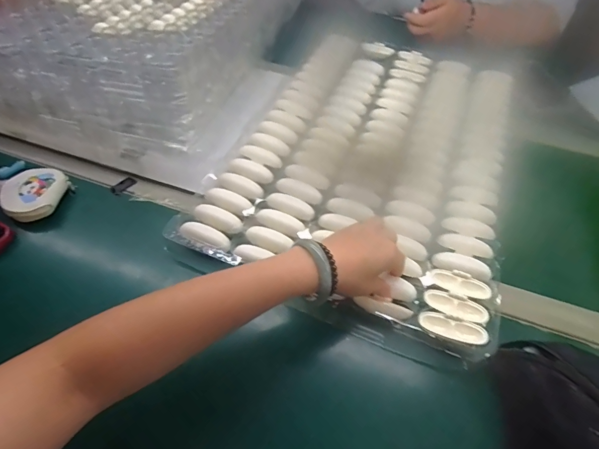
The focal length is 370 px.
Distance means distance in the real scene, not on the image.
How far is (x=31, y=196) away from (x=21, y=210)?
0.021 metres

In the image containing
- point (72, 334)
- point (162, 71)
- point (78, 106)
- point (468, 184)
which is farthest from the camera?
point (468, 184)

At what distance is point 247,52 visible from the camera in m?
0.558

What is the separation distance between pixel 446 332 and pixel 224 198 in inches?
12.33

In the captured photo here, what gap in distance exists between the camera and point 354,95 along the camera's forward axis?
0.633 metres

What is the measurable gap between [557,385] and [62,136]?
2.227ft

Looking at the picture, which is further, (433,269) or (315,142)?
(315,142)

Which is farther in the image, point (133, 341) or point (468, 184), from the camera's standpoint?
point (468, 184)

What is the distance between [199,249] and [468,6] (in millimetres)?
696

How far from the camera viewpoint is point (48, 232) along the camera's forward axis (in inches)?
19.67

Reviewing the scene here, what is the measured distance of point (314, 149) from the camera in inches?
22.34

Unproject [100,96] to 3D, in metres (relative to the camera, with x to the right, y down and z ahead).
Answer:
(-0.245, -0.158, 0.459)

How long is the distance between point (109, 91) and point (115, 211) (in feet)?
0.532

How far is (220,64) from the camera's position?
503 mm

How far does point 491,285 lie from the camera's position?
436 millimetres

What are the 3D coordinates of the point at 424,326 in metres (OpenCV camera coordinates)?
(0.135, 0.110, 0.405)

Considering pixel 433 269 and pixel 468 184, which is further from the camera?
pixel 468 184

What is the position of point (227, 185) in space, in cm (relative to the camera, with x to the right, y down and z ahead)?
(-9.9, -5.4, 52.0)

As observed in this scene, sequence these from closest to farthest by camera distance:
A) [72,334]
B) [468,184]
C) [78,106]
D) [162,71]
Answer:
1. [72,334]
2. [162,71]
3. [78,106]
4. [468,184]

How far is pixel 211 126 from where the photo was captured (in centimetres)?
51.2

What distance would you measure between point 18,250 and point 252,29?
1.463 ft

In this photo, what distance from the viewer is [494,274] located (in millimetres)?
446

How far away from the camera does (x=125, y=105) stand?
489mm
